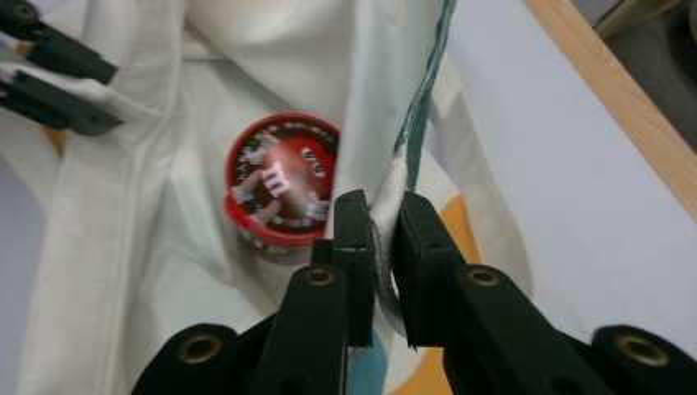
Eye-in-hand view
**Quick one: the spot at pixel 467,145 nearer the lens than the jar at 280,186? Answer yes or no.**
No

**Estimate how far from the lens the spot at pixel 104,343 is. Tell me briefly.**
About 14.9 cm from the camera.

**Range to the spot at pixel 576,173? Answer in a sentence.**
The spot at pixel 576,173 sits about 29.6 cm away.

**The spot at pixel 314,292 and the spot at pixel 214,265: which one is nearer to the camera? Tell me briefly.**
Closer: the spot at pixel 314,292

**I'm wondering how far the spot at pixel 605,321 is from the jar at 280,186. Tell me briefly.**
Close to 25.5 cm.

